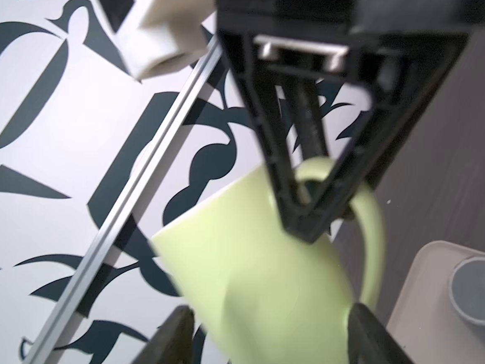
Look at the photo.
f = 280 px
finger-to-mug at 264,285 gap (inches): 0.7
